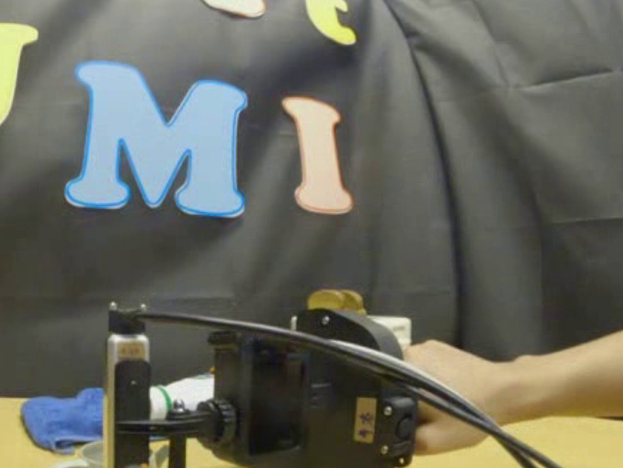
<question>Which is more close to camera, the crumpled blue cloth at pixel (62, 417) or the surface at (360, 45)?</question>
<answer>the crumpled blue cloth at pixel (62, 417)</answer>
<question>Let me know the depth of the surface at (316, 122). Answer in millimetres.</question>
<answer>1087 mm</answer>
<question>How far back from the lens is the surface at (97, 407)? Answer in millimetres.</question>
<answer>556 mm</answer>
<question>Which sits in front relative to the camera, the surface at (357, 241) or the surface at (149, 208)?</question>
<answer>the surface at (149, 208)</answer>
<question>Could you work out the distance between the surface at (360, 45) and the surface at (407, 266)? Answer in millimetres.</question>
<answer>708 mm</answer>
